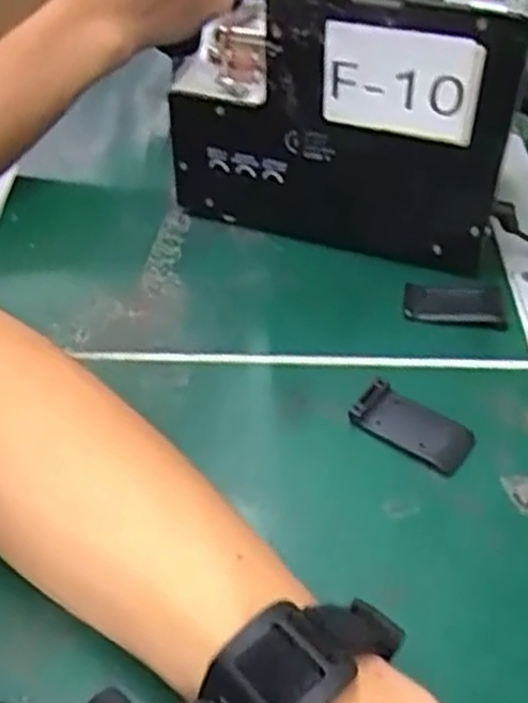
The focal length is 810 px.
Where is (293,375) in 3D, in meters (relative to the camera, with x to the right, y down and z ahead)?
(0.015, 0.012, 0.402)

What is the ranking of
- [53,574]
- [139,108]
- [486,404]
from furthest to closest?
[139,108] → [486,404] → [53,574]

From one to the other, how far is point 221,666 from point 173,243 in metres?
0.278

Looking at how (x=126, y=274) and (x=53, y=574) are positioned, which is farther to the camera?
(x=126, y=274)

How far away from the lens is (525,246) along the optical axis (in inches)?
18.20

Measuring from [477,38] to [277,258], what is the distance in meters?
0.160

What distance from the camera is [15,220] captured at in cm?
48.5

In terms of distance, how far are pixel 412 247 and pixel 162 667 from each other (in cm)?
27.3

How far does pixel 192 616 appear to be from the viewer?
0.259m

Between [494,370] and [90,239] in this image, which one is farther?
[90,239]

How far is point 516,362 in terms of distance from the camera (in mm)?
413

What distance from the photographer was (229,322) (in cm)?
42.2

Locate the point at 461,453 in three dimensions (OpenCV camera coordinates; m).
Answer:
(0.090, 0.046, 0.366)

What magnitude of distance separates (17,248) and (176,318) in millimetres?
118

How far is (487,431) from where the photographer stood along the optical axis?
37.6 centimetres

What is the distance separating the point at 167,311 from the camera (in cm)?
43.0

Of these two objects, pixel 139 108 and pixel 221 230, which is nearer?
pixel 221 230

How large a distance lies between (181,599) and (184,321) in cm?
18.9

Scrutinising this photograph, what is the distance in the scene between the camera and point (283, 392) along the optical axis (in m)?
0.395

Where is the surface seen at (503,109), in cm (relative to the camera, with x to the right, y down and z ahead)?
(12.3, -12.5, 41.4)

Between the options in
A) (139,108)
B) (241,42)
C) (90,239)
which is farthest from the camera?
(139,108)

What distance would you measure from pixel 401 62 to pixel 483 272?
0.128 metres

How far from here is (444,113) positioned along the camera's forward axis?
0.399m
